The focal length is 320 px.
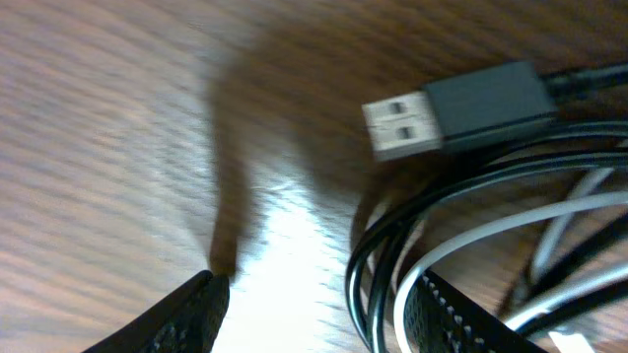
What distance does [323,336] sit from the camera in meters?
0.11

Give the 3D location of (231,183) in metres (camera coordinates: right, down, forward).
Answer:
(-0.022, 0.002, 0.084)

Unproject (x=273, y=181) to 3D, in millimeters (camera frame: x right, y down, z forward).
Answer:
(-10, 1, 83)

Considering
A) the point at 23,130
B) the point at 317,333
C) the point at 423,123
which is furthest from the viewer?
the point at 317,333

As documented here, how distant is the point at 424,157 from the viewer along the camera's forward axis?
0.255ft

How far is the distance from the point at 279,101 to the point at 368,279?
5.8 centimetres

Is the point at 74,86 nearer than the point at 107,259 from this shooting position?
Yes

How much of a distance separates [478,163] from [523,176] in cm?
1.1

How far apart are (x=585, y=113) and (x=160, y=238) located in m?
0.11

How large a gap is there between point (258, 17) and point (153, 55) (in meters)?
0.03

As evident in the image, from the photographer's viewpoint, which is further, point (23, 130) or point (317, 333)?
point (317, 333)

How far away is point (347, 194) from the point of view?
83mm

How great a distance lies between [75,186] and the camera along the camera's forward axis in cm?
8.7

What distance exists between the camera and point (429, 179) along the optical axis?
0.08 metres

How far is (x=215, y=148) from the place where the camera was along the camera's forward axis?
0.08 meters

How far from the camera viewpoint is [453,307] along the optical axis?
7.2cm

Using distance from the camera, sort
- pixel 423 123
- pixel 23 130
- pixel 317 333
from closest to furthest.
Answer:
pixel 423 123 → pixel 23 130 → pixel 317 333

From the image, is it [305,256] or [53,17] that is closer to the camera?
[53,17]

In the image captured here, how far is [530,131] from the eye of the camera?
62mm

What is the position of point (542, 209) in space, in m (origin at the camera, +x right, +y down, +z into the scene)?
(0.058, 0.008, 0.080)

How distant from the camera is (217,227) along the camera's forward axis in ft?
0.30

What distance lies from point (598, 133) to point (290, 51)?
71 mm
